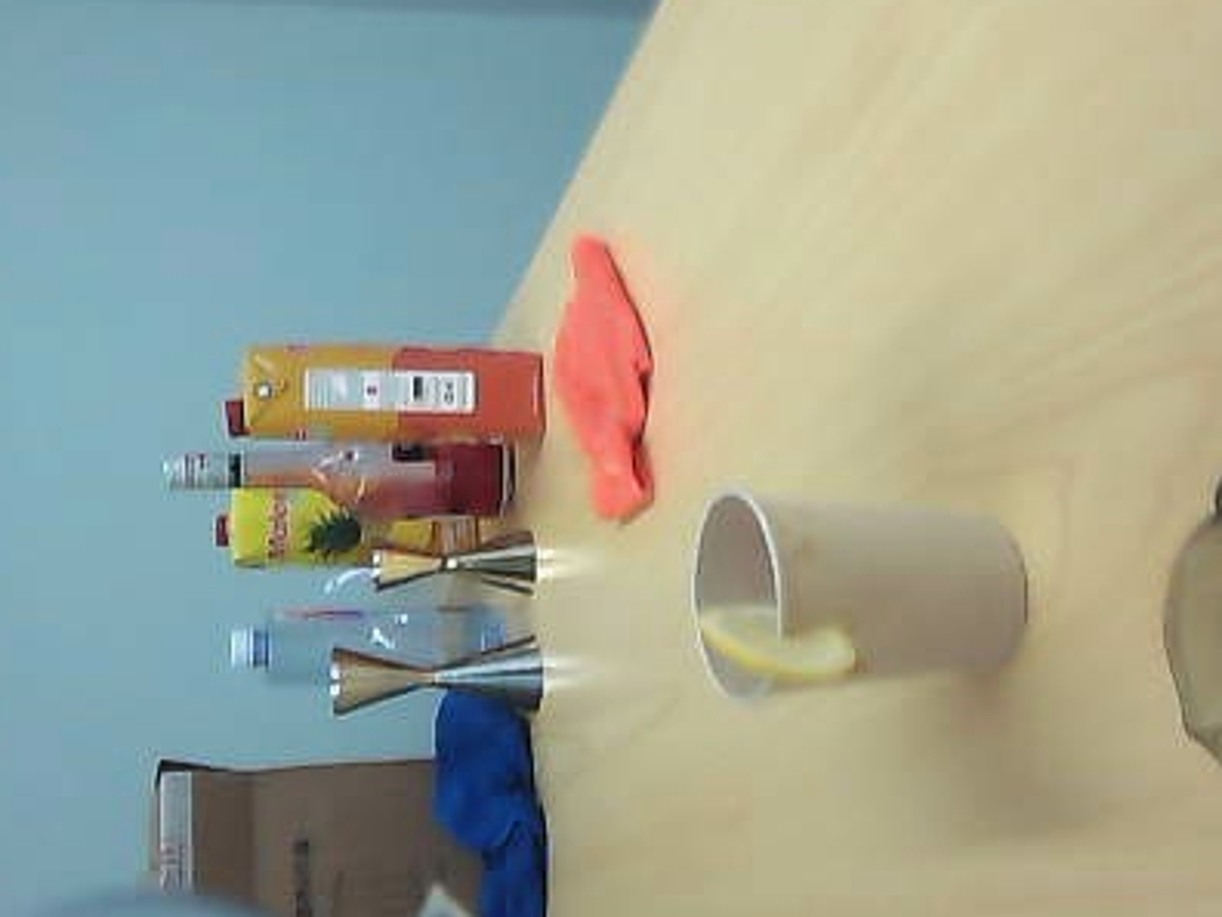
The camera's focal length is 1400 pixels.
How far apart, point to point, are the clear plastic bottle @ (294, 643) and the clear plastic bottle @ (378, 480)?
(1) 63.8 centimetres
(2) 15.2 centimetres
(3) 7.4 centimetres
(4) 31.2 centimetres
2
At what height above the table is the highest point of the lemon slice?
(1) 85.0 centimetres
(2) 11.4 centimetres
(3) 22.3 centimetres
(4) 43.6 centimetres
2
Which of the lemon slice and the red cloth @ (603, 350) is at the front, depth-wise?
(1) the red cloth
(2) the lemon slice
2
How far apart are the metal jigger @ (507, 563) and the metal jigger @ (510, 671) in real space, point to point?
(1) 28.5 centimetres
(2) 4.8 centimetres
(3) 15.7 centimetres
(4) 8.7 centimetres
4
